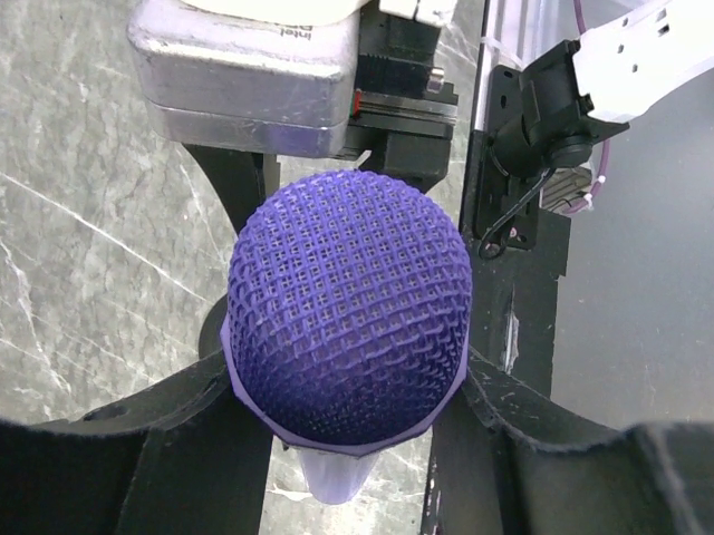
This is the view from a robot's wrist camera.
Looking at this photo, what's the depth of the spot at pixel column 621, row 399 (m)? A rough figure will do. Roughly 0.49 m.
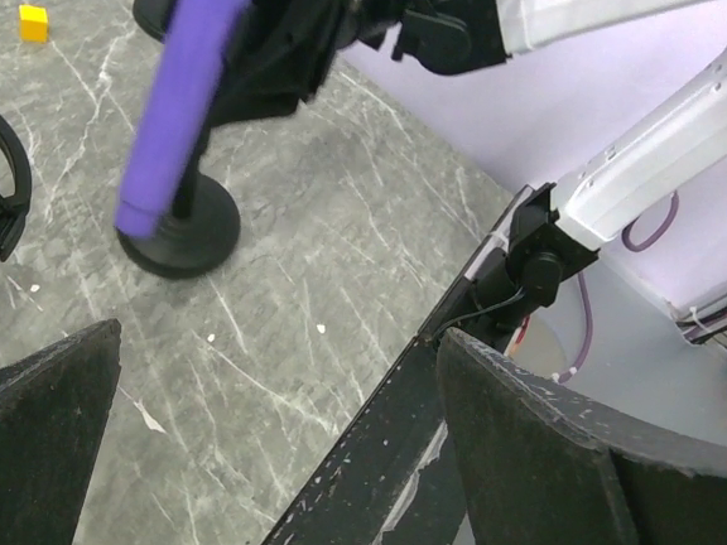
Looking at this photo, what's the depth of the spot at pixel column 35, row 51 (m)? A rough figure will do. Roughly 0.54 m.
